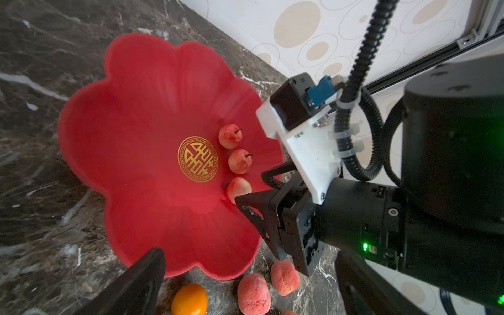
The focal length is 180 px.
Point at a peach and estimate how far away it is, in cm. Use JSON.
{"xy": [254, 295], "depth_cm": 20.7}
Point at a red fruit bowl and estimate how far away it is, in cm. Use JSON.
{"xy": [140, 122], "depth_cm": 19.0}
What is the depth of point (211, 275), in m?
0.16
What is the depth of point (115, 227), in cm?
12.2
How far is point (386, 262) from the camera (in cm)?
12.1
